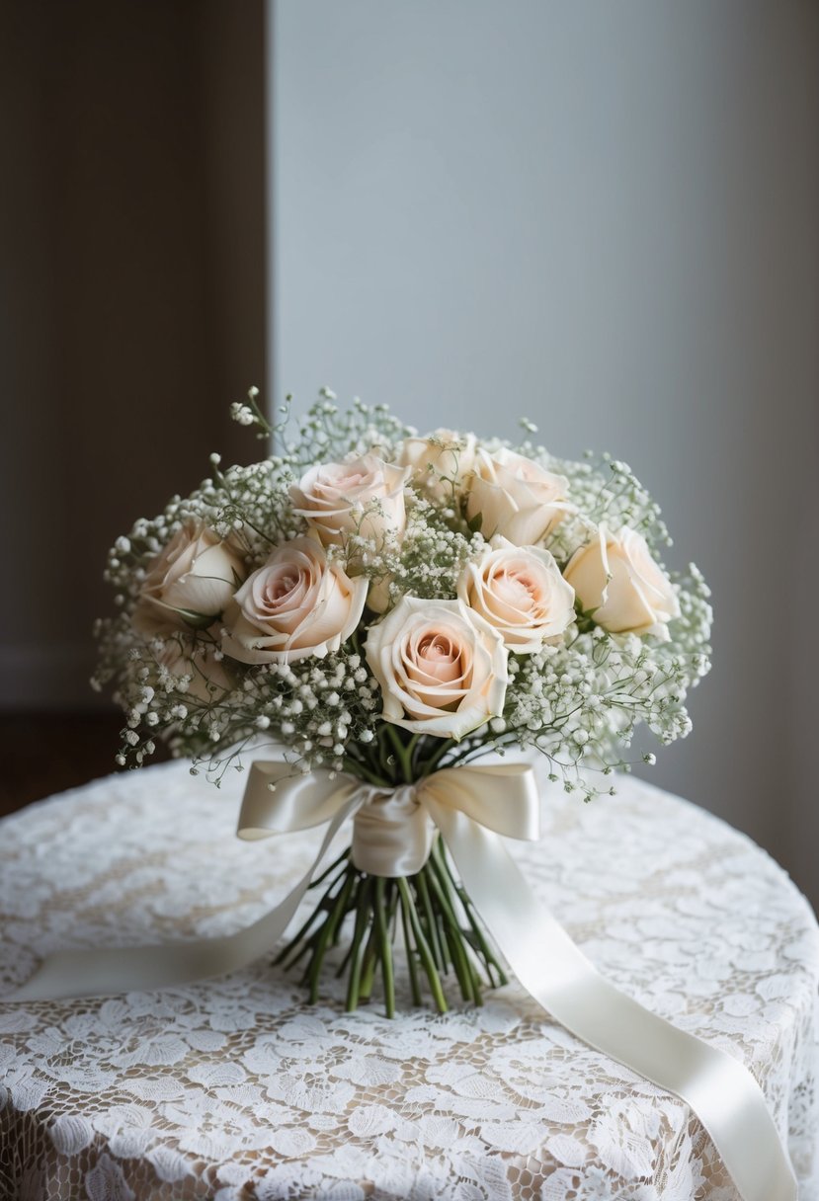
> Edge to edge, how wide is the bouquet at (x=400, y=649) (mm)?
273 mm
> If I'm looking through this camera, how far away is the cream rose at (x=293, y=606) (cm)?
70.0 cm
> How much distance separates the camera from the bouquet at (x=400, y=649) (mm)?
693 mm
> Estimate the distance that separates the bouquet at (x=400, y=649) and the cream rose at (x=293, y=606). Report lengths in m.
0.049 m
